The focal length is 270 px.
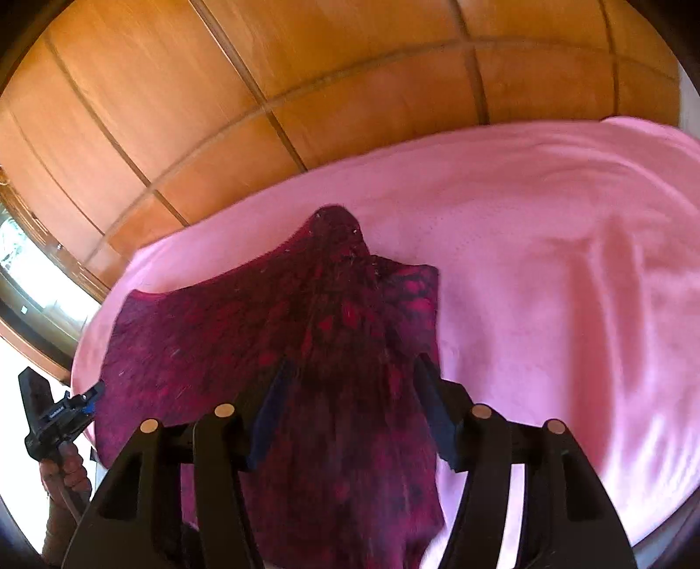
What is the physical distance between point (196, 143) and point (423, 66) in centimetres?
49.8

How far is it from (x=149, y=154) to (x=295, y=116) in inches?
16.15

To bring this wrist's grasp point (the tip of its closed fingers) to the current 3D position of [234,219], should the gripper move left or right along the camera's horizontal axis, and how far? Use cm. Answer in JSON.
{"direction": "left", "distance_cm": 21.1}

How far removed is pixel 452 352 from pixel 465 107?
0.447m

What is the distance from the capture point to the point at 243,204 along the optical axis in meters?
0.485

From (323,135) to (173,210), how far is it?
481 mm

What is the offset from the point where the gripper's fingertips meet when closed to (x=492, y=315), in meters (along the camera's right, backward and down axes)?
(0.099, -0.039, -0.020)

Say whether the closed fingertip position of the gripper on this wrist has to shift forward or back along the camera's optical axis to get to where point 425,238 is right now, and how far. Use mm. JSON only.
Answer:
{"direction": "forward", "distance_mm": 106}

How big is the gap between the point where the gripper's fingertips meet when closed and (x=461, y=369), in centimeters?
7.7

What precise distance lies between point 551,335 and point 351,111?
18.35 inches

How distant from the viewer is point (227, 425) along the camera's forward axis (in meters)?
0.070

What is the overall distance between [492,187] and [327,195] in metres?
0.219

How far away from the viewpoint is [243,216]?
445 millimetres

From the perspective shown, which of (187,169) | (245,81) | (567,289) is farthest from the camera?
(187,169)

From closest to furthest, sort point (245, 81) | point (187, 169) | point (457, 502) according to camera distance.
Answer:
1. point (457, 502)
2. point (245, 81)
3. point (187, 169)

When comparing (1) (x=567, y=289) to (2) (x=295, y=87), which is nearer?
(1) (x=567, y=289)

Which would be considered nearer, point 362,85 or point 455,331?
point 455,331

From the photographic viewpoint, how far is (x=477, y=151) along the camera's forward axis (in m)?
0.294

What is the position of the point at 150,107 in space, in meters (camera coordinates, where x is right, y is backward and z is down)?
(-0.446, -0.375, -0.416)

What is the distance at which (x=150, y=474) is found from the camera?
0.046 meters

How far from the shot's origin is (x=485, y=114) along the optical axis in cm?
36.9

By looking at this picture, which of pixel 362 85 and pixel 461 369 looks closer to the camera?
pixel 461 369

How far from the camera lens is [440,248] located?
22.2 cm

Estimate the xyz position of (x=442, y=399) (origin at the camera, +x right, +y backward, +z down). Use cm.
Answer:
(3.3, -8.5, 3.8)

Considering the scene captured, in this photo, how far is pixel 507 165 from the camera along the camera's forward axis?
255 millimetres

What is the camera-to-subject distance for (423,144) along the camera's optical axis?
0.363 metres

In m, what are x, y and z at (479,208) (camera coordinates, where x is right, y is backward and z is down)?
(0.128, -0.231, -0.080)
